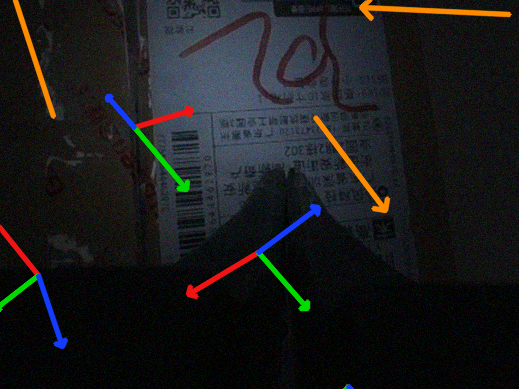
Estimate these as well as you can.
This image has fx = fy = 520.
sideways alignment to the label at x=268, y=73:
Left 0.2in
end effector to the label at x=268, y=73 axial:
1.3in
